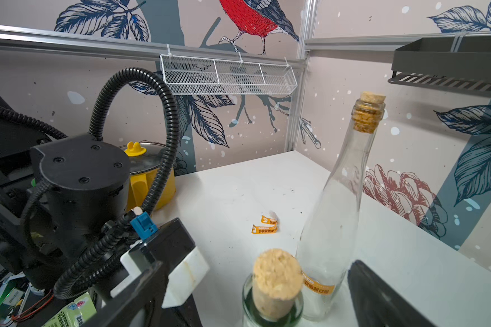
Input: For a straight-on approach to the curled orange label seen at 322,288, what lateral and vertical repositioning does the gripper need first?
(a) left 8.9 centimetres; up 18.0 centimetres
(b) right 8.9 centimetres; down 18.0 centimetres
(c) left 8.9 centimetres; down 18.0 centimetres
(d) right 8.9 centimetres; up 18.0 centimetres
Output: b
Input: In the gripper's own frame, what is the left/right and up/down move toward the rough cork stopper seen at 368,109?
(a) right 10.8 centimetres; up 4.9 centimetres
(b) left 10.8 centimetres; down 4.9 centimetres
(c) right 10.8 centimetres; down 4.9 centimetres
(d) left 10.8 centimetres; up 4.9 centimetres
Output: a
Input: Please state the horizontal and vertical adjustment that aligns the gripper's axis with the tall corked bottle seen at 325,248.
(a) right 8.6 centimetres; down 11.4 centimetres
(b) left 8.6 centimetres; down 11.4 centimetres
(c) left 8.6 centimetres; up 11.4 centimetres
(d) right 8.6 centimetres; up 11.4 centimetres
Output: a
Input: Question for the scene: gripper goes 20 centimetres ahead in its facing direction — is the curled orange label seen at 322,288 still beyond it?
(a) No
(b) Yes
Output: a
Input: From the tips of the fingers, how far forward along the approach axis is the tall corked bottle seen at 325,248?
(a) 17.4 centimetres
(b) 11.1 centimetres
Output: b
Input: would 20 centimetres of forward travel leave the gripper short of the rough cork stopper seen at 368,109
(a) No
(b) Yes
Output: a
